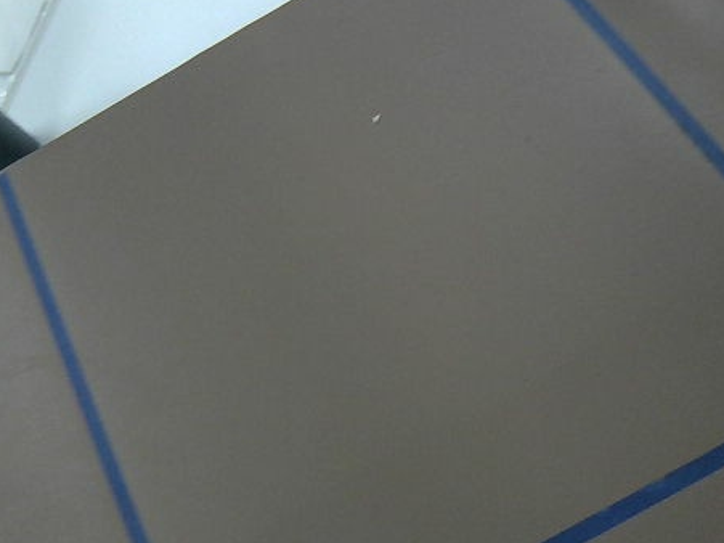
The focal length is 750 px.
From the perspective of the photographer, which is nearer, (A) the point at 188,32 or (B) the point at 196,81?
(B) the point at 196,81

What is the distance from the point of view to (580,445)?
38.6cm

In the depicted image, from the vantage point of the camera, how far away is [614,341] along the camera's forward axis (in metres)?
0.402

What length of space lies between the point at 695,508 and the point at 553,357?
0.103m

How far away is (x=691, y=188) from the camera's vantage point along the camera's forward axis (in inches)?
16.68

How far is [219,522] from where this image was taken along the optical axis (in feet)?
1.364

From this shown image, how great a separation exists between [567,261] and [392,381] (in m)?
0.121

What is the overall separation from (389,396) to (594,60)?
243 millimetres

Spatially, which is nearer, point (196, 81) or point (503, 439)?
point (503, 439)

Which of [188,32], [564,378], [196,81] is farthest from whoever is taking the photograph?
[188,32]

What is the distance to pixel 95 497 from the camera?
439mm

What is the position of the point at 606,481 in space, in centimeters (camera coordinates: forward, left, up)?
(37.7, -12.5, -10.8)

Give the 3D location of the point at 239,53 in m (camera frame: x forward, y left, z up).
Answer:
(0.536, 0.086, 0.152)

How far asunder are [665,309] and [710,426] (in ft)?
0.216

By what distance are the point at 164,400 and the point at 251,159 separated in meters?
0.167

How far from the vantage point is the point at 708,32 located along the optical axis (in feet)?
1.503

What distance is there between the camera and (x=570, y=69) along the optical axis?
18.55 inches

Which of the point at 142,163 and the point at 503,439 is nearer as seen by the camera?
the point at 503,439

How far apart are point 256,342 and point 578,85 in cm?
25.3

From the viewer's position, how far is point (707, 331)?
1.286ft

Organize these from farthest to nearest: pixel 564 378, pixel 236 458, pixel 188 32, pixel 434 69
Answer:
pixel 188 32 → pixel 434 69 → pixel 236 458 → pixel 564 378

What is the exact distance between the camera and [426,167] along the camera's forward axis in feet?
1.540

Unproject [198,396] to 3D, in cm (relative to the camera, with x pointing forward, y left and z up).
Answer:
(44.8, 9.9, -7.5)
